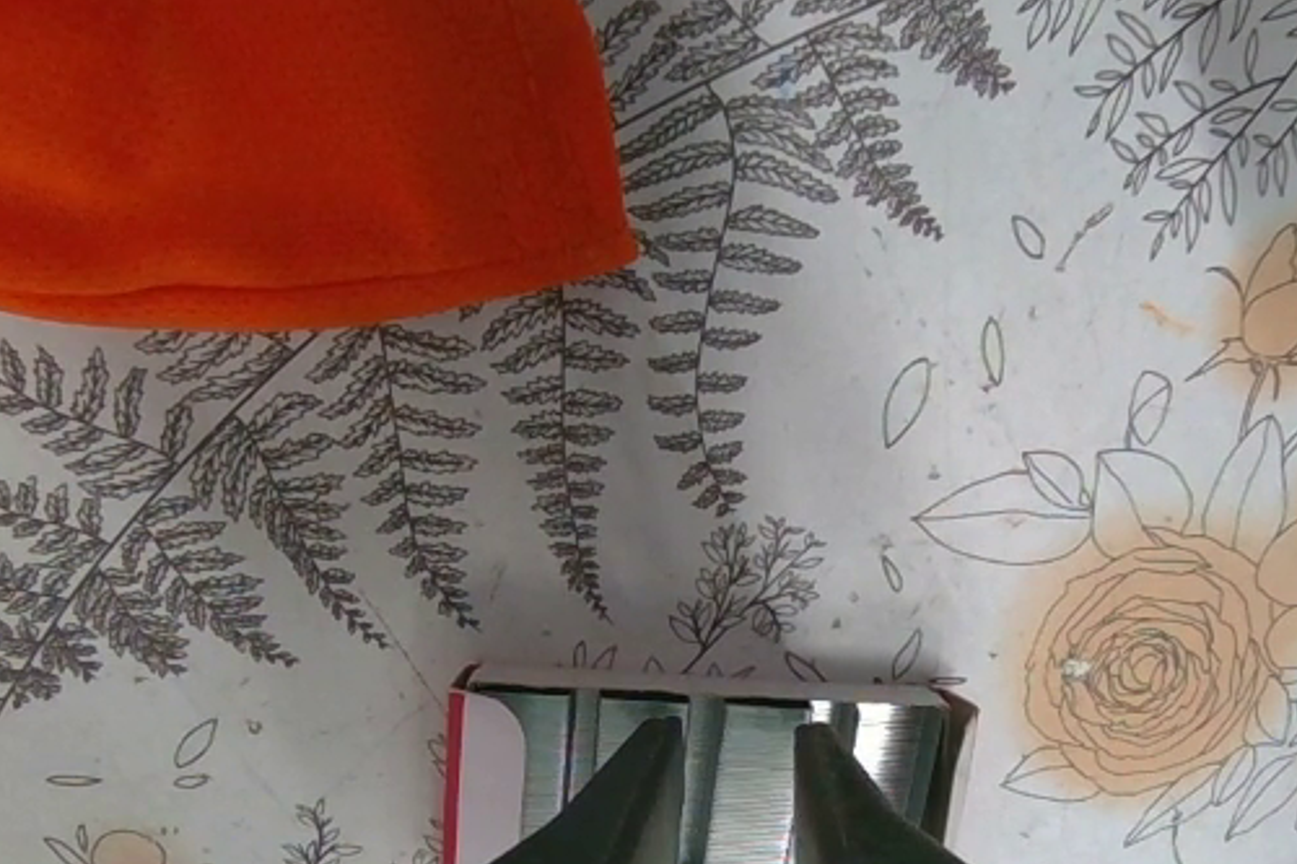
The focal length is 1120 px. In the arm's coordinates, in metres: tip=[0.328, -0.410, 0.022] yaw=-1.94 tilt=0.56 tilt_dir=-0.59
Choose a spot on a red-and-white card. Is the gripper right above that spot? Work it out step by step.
Red-and-white card: pixel (465, 800)
Where the gripper would land: (733, 718)
Error right in the image ≈ -0.037 m
Error up in the image ≈ -0.011 m
Image right, in the arm's axes = (cos(yaw), sin(yaw)) = (cos(-1.94), sin(-1.94)) = (-0.361, -0.933)
Image up, in the arm's axes = (-sin(yaw), cos(yaw)) = (0.933, -0.361)
Move = error right × image right + error up × image up = -0.037 × (-0.361, -0.933) + (-0.011) × (0.933, -0.361) = (0.003, 0.038) m
Target = tip + move = (0.328, -0.410) + (0.003, 0.038) = (0.331, -0.372) m
Length of the move = √(0.003² + 0.038²) = 0.038 m
Lined up (within 0.02 m)? 0.038 ≥ 0.02, so no
